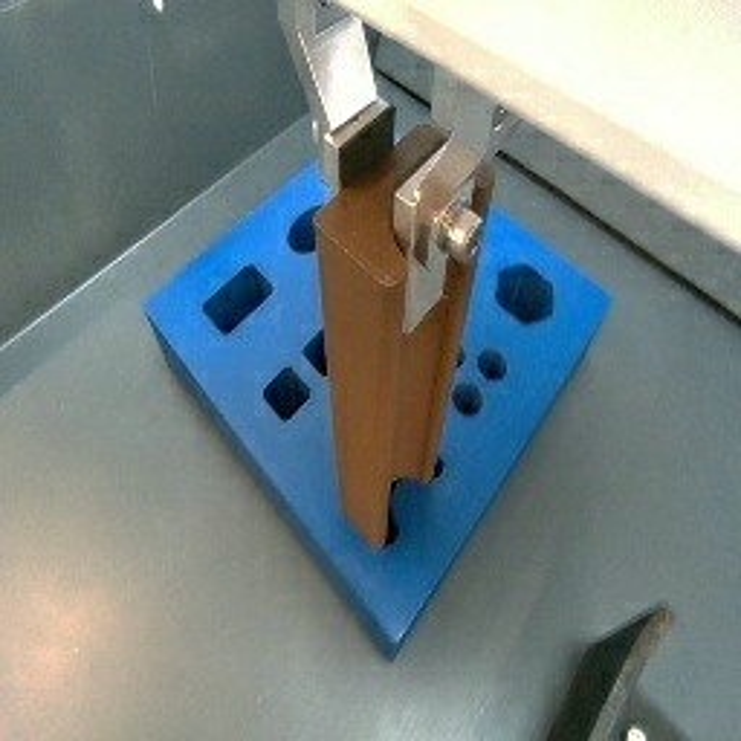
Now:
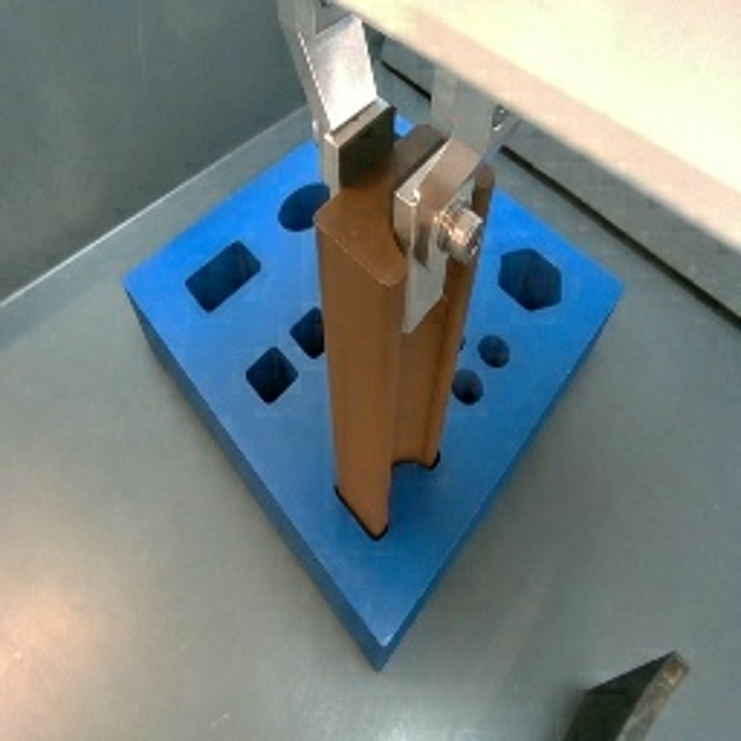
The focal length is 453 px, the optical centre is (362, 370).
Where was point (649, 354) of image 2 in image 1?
[634, 342]
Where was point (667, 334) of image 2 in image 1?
[650, 321]
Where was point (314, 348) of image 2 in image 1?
[325, 357]
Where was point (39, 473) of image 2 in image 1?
[76, 490]
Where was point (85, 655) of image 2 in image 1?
[133, 653]
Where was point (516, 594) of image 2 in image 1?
[520, 571]
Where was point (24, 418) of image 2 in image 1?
[57, 439]
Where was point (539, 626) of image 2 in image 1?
[541, 598]
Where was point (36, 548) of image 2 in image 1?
[79, 559]
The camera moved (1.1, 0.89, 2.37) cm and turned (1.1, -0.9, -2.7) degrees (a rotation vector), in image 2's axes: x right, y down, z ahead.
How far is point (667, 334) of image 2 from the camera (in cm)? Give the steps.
Same point in image 1: (650, 321)
Lens distortion: small, but non-square pixels can throw off triangulation
Depth ≈ 33.7 cm
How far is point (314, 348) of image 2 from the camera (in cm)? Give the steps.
Same point in image 1: (325, 357)
Lens distortion: small
With the camera's turn undone = (325, 357) rotated by (-1.1, 0.9, 2.7) degrees = (333, 364)
Parallax in x = 333 - 314 = 19 px
Pixels from centre = 333 - 362 = -29 px
Depth = (focal length × move right - pixels from centre × move ahead) / parallax = (453 × 1.1 - (-29) × 2.37) / 19 = (498.3 - (-68.73)) / 19 = 567.03 / 19 = 29.8 cm
